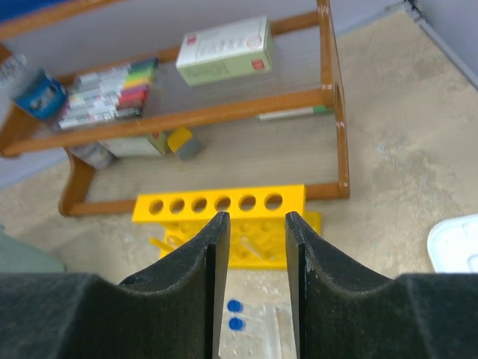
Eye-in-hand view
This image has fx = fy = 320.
The along-axis distance from the fingertips to the yellow holed rack located at (258, 206) works out to 12.9 centimetres.
